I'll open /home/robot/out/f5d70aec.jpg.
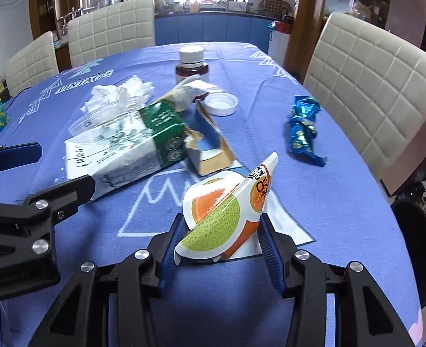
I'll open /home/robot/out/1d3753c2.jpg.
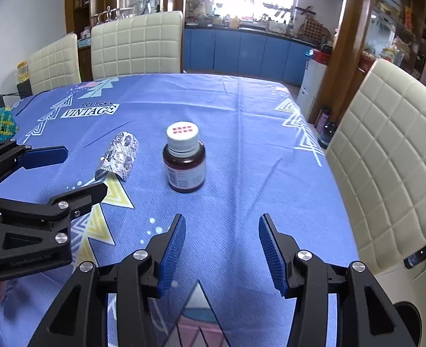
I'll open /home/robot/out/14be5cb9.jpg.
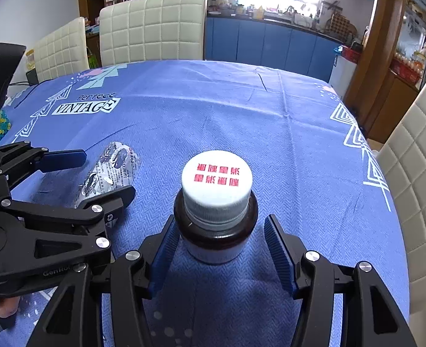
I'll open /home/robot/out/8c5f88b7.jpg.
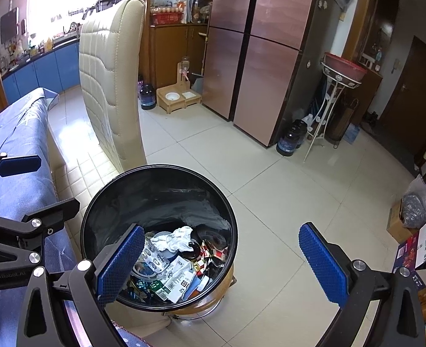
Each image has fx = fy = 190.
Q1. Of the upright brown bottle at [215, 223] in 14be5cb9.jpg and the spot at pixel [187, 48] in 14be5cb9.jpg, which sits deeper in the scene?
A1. The spot at pixel [187, 48] in 14be5cb9.jpg is farther.

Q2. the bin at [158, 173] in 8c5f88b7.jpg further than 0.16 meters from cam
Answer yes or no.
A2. yes

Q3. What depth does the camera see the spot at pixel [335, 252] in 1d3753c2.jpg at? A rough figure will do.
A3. About 0.16 meters.

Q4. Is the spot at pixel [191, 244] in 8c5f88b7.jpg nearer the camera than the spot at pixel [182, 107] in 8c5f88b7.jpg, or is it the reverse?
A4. That would be the spot at pixel [191, 244] in 8c5f88b7.jpg.

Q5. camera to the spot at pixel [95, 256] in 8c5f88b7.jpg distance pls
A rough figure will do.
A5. It's roughly 0.22 meters from the lens.

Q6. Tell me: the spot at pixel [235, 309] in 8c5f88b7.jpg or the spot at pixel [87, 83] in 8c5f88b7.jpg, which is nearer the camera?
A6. Should be the spot at pixel [87, 83] in 8c5f88b7.jpg.

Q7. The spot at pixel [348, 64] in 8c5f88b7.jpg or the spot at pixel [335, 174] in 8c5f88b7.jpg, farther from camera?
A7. The farther one is the spot at pixel [335, 174] in 8c5f88b7.jpg.

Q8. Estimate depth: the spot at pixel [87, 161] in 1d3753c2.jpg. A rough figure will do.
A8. Approximately 0.24 meters.

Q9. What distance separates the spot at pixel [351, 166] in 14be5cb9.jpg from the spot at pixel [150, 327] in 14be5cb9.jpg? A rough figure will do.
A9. Around 0.25 meters, point to point.

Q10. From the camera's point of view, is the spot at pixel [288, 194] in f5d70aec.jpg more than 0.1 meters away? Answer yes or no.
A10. yes

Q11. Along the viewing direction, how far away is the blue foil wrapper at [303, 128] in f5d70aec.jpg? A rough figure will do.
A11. It's roughly 0.17 meters from the lens.

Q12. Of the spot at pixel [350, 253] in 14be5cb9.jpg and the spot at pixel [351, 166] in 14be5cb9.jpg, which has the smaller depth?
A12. It's the spot at pixel [350, 253] in 14be5cb9.jpg.

